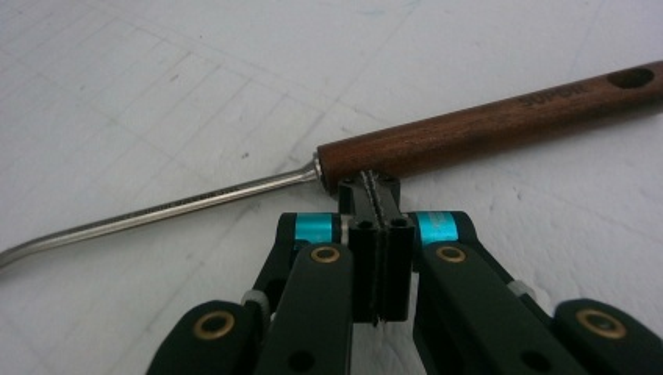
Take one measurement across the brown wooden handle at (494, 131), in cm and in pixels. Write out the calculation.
Real size ≈ 1.6 cm
Edges: (488, 103), (499, 150)
Apparent size = sqrt((499 - 488)^2 + (150 - 103)^2) = 48 px
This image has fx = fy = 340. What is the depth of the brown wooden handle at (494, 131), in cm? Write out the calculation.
Distance = focal length * real size / apparent size = 340 * 1.6 / 48 = 11.3 cm
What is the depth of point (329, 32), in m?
0.157
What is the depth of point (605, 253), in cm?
9.8
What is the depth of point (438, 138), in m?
0.112
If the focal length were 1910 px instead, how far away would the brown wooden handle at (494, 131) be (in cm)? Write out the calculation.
Distance = focal length * real size / apparent size = 1910 * 1.6 / 48 = 63.7 cm
